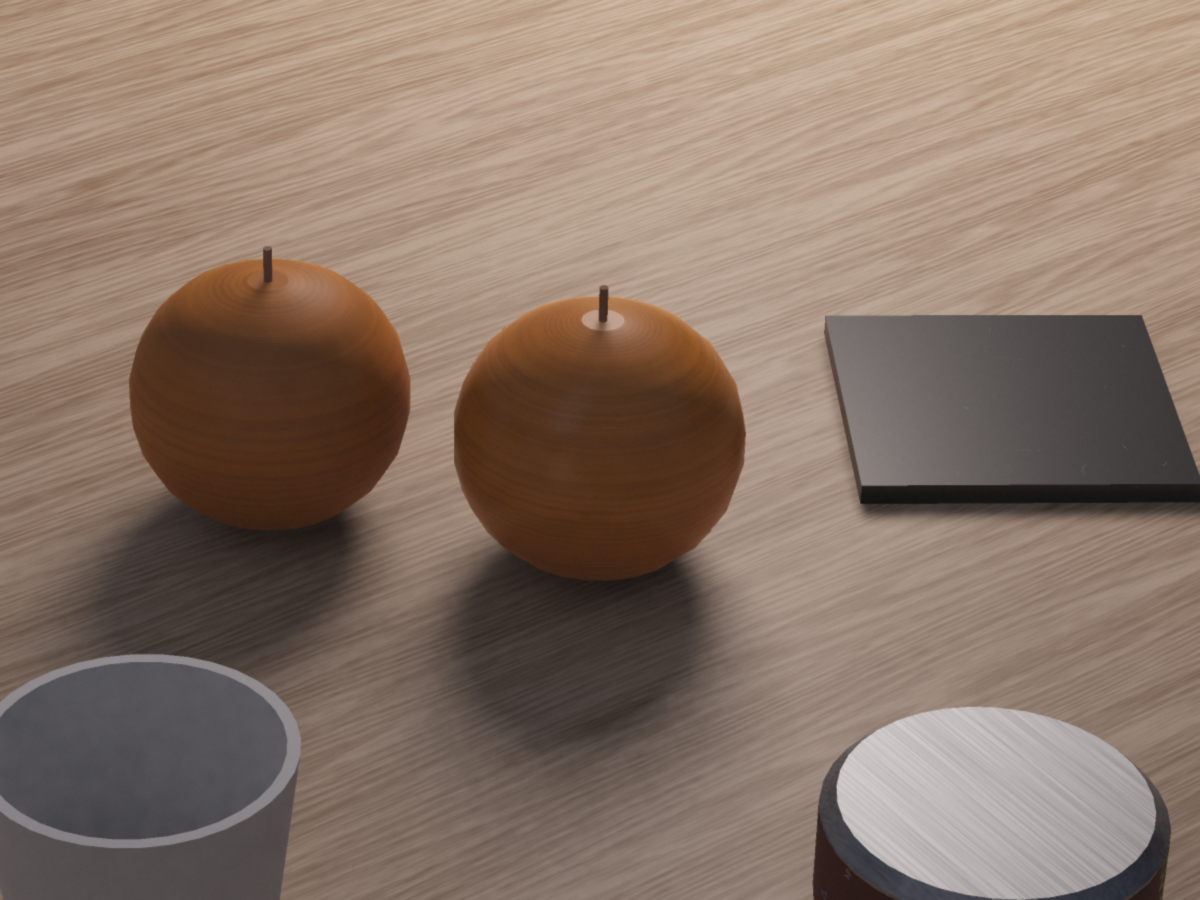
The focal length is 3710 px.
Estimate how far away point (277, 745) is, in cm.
83.5
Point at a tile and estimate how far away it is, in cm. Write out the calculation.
Position in the image: (1007, 410)
Edges: (840, 409), (1175, 409)
Size in pixels = 1175 - 840 = 335 px
True size ≈ 10.1 cm
Distance = focal length × true size / size in pixels = 3710 × 10.1 / 335 = 111.9 cm
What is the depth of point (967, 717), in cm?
92.6
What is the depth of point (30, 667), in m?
0.993
